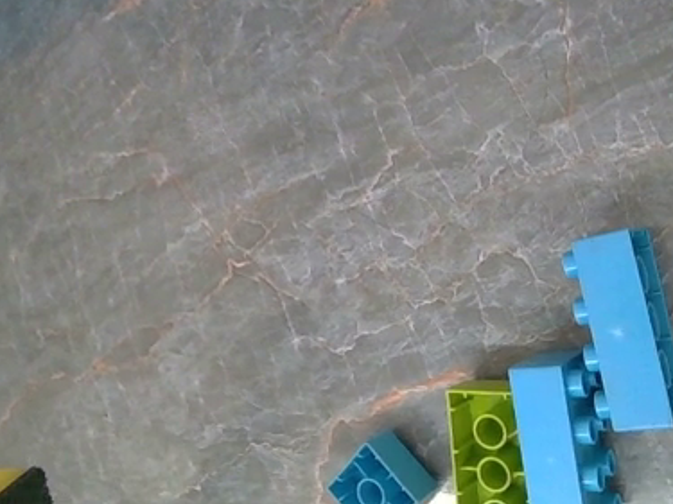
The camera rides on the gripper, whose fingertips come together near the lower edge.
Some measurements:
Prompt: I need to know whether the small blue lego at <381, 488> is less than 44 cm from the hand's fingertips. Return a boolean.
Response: True

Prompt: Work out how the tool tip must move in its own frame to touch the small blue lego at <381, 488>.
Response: Right: 0.3 cm, then down: 14.4 cm, then forward: 14.2 cm

